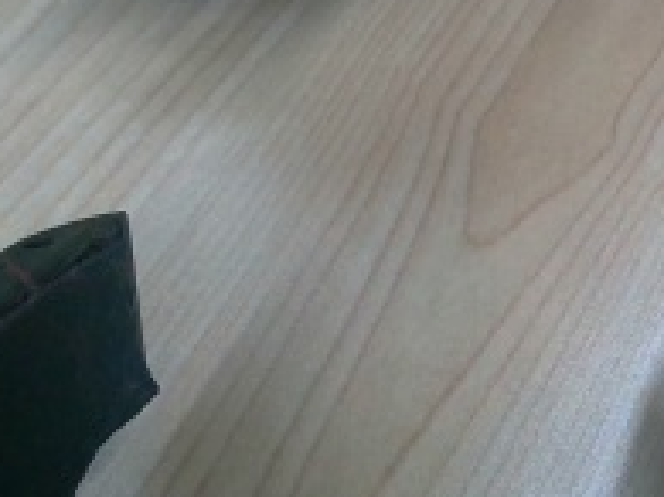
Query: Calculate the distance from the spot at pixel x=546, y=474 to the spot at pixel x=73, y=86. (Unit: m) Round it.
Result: 0.10
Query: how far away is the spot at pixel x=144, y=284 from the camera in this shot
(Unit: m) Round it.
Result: 0.12
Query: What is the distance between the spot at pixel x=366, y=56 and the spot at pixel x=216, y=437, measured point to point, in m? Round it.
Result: 0.07
